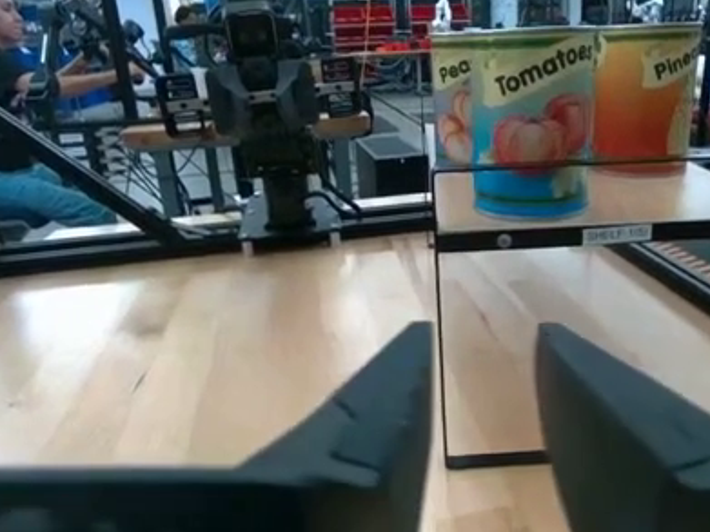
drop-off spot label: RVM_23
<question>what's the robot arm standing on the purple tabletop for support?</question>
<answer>the tabletop isn't purple, it's light wood</answer>
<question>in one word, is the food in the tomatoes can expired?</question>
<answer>unknown</answer>
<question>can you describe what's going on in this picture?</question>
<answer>a dark gripper is reaching over a light wooden tabletop, next to a small shelf with some labelled food cans on it. behind the table there's a black robot arm and a busy workshop, with a person sitting off to the left.</answer>
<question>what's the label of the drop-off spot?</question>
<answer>the drop-off spot is labelled RVM_23.</answer>
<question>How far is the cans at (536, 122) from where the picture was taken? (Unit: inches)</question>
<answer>11.6 inches</answer>
